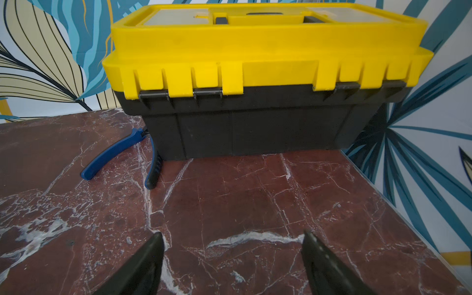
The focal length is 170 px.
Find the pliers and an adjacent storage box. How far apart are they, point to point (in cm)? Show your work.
Pliers: at (138, 134), depth: about 30.2 cm
Adjacent storage box: at (264, 78), depth: about 17.6 cm
Offset across the image: about 21.0 cm
Depth offset = 30.2 - 17.6 = 12.6 cm
Straight-line distance = sqrt(offset across the image^2 + depth offset^2) = sqrt(21.0^2 + 12.6^2) = 24.5 cm
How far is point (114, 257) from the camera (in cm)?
18.8
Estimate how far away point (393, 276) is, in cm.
17.8
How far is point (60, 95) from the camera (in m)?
0.375
